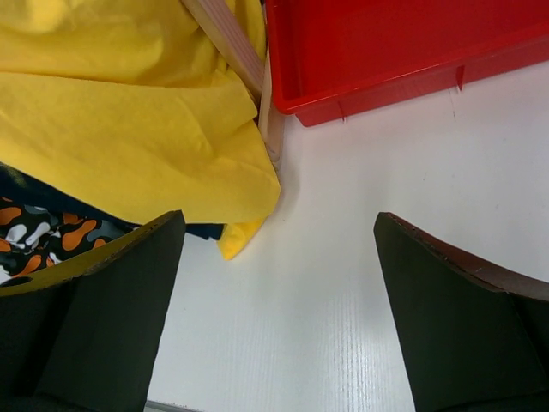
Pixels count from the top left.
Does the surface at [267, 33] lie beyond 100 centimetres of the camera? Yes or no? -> No.
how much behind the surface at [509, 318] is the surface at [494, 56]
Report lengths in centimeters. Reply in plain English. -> Estimated 28.9 centimetres.
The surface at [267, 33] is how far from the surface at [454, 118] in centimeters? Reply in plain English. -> I get 27.5 centimetres.
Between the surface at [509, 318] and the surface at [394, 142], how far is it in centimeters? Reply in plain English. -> Straight line: 40.0 centimetres.
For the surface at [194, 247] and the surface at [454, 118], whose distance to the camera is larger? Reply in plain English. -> Farther: the surface at [194, 247]
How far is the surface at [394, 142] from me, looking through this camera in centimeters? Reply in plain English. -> Depth: 44.0 centimetres.
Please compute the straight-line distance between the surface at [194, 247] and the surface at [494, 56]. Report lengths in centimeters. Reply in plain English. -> I'd say 43.4 centimetres.
